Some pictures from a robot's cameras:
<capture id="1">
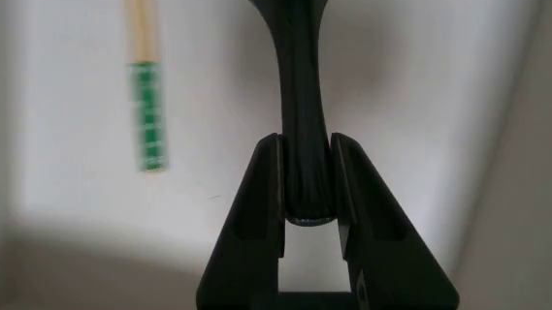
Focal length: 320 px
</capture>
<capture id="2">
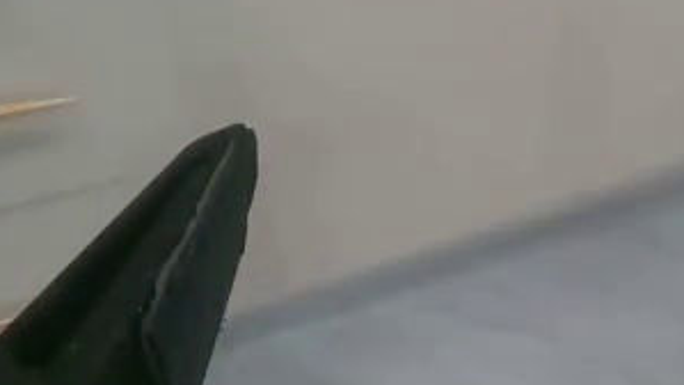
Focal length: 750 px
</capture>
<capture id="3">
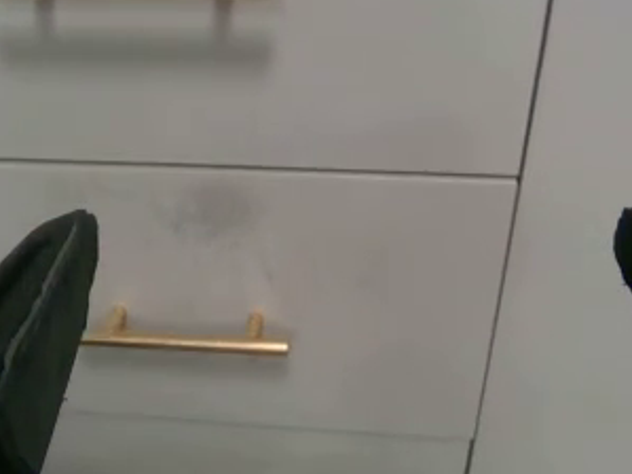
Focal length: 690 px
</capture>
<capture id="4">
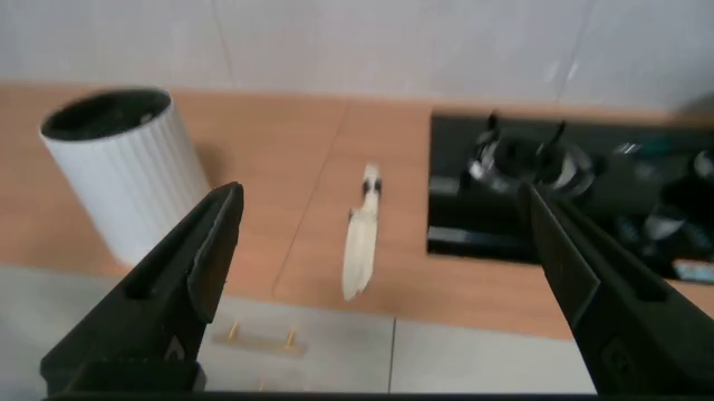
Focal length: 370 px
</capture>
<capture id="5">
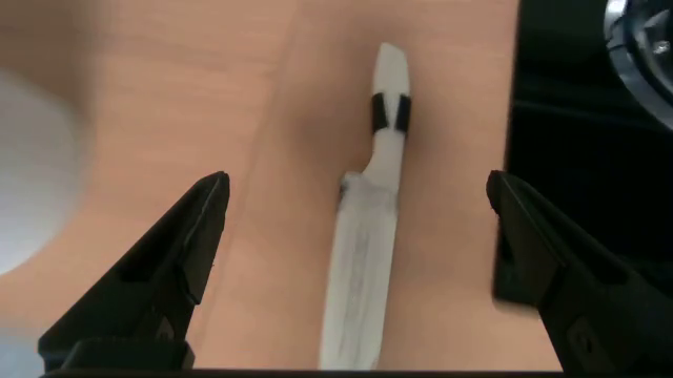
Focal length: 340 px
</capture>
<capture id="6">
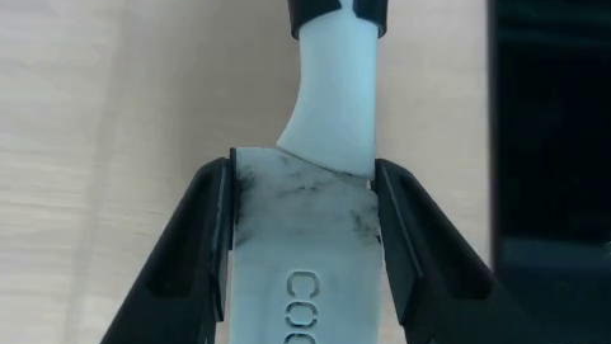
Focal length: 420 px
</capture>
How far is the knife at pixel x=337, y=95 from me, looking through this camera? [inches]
That's 5.0 inches.

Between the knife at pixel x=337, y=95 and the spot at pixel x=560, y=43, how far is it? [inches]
It comes to 7.8 inches.

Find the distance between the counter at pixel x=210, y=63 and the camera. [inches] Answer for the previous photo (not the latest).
12.8 inches, roughly.

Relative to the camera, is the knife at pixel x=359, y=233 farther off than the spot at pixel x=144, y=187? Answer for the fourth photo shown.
Yes

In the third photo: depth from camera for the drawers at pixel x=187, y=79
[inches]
About 15.5 inches.

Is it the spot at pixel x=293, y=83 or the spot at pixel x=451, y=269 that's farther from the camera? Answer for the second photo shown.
The spot at pixel x=451, y=269 is the more distant one.

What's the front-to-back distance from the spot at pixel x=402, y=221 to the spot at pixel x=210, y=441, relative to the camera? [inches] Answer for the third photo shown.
Roughly 6.2 inches farther from the camera.

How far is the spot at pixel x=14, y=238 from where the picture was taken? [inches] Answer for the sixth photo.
About 8.0 inches from the camera.

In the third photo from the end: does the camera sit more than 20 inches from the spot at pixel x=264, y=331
No

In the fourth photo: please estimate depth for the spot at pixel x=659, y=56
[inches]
Depth: 30.8 inches.

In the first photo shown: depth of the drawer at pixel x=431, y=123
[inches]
Maybe 8.1 inches.

